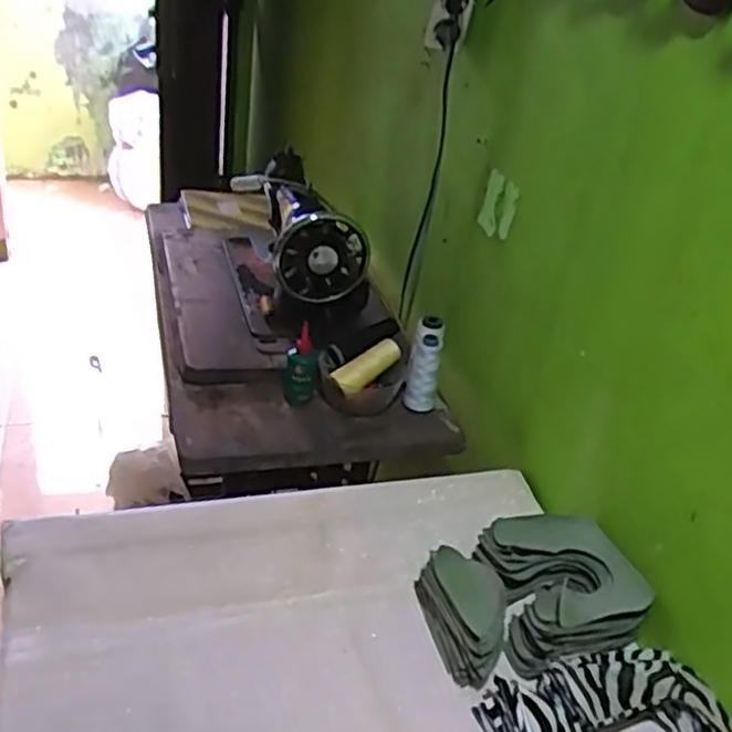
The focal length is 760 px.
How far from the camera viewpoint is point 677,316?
76.9 cm

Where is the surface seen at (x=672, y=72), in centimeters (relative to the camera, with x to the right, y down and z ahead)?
(29.5, -28.3, 73.5)

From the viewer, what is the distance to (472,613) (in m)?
0.713

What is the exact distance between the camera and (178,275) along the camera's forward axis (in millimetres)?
1381

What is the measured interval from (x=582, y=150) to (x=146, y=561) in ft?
2.240

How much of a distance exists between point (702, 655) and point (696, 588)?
62mm

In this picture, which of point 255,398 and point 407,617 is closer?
point 407,617

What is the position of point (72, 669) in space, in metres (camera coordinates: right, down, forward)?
(-0.269, 0.278, 0.699)

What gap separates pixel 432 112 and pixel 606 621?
1041mm

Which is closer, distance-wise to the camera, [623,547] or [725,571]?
[725,571]

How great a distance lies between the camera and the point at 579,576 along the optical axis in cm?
81.1

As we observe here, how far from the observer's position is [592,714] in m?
0.670

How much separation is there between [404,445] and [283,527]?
260mm

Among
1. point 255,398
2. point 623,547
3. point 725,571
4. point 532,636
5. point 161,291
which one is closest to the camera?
point 725,571

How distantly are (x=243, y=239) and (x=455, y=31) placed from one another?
0.619 meters

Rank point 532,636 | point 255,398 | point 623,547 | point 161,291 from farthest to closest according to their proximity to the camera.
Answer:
point 161,291 → point 255,398 → point 623,547 → point 532,636

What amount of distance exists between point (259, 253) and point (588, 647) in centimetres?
94.5

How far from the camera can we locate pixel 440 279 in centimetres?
127.7

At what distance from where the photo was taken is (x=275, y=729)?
66.2cm

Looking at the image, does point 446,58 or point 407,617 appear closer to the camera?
point 407,617

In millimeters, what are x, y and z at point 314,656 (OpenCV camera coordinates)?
(-49, 279, 732)

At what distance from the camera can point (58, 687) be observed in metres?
0.681

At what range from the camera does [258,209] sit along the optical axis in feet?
5.420
